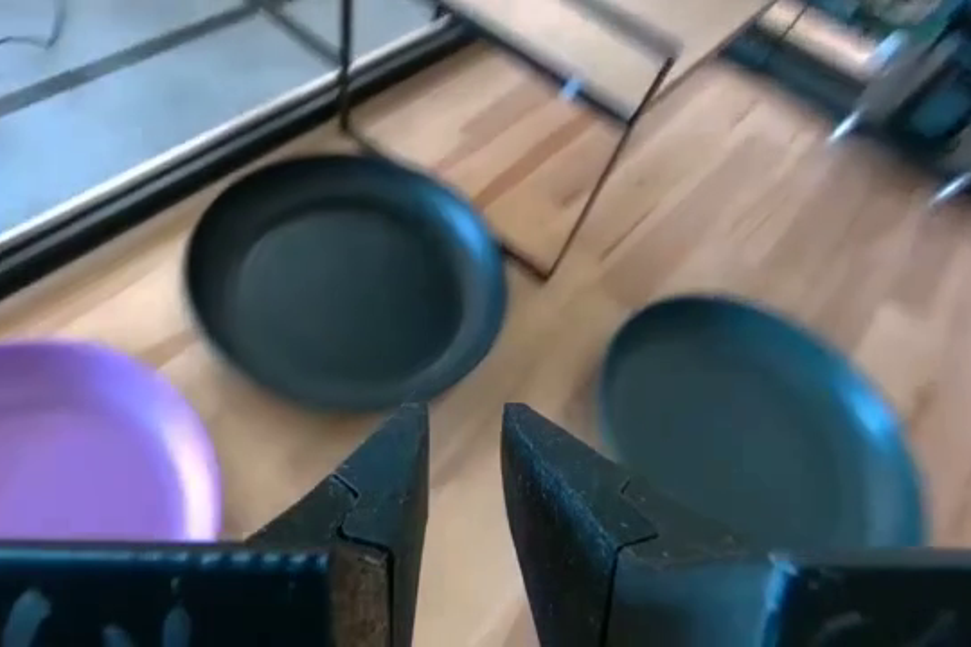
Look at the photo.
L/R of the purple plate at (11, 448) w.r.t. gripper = left
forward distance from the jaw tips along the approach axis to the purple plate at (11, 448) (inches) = 6
